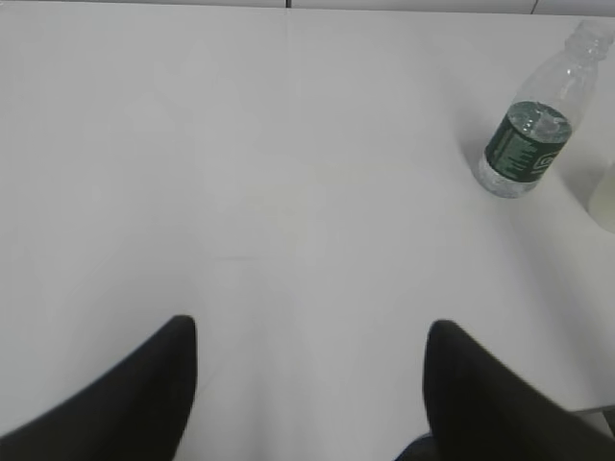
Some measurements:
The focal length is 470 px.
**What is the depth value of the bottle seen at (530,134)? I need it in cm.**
about 40.8 centimeters

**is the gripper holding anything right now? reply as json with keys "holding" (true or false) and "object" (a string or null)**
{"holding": false, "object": null}

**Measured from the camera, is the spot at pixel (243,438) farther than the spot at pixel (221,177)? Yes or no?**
no

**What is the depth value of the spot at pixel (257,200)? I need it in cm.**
about 44.4 centimeters

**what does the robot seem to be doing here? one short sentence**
the open, empty gripper is over a white table, maybe about to pick something up, but the exact task isn't clear.

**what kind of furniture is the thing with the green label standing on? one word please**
table

